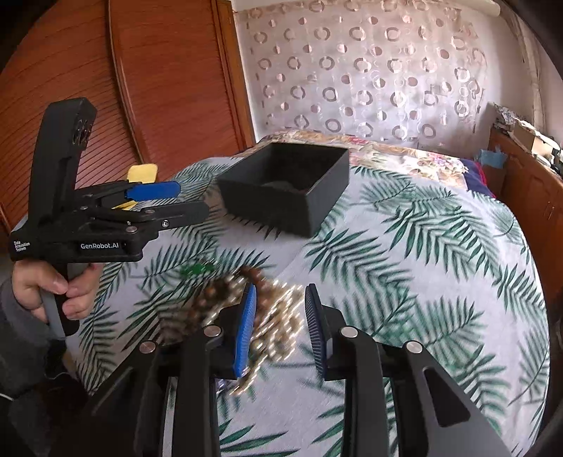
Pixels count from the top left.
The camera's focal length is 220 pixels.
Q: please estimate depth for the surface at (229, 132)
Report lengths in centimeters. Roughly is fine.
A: 125 cm.
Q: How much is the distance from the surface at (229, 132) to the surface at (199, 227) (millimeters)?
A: 1195 mm.
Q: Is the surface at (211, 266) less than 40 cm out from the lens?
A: Yep.
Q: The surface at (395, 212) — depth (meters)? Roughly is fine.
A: 0.24 m.
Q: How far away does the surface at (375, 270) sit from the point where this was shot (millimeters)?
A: 183 mm.
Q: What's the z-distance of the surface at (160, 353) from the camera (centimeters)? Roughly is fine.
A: 6 cm.
